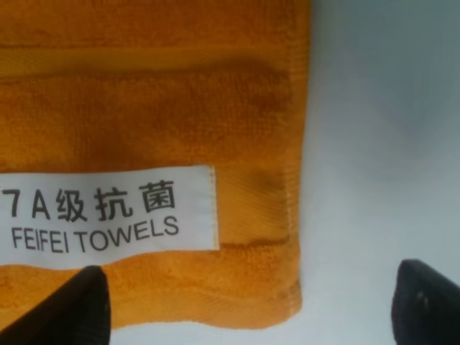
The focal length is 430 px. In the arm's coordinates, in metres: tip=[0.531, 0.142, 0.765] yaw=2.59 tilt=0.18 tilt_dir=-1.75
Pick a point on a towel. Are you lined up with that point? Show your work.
Towel: at (120, 85)
Going straight down, the gripper lands at: (247, 256)
Gap right in the picture ≈ -0.039 m
Gap up in the picture ≈ 0.054 m
Picture right, in the arm's axes = (cos(yaw), sin(yaw)) = (cos(2.59), sin(2.59)) = (-0.852, 0.524)
Picture up, in the arm's axes = (-sin(yaw), cos(yaw)) = (-0.524, -0.852)
Move = gap right × picture right + gap up × picture up = -0.039 × (-0.852, 0.524) + 0.054 × (-0.524, -0.852) = (0.005, -0.066) m
Target = tip + move = (0.531, 0.142) + (0.005, -0.066) = (0.536, 0.076) m
Distance to move = √(0.005² + (-0.066)²) = 0.066 m
Lined up (within 0.02 m)? 0.066 ≥ 0.02, so no
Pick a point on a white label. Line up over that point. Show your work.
White label: at (65, 221)
Going straight down, the gripper lands at: (247, 256)
Gap right in the picture ≈ -0.056 m
Gap up in the picture ≈ 0.013 m
Picture right, in the arm's axes = (cos(yaw), sin(yaw)) = (cos(2.59), sin(2.59)) = (-0.852, 0.524)
Picture up, in the arm's axes = (-sin(yaw), cos(yaw)) = (-0.524, -0.852)
Move = gap right × picture right + gap up × picture up = -0.056 × (-0.852, 0.524) + 0.013 × (-0.524, -0.852) = (0.041, -0.040) m
Target = tip + move = (0.531, 0.142) + (0.041, -0.040) = (0.572, 0.102) m
Distance to move = √(0.041² + (-0.040)²) = 0.057 m
Lined up to begin with (within 0.02 m)? 0.057 ≥ 0.02, so no
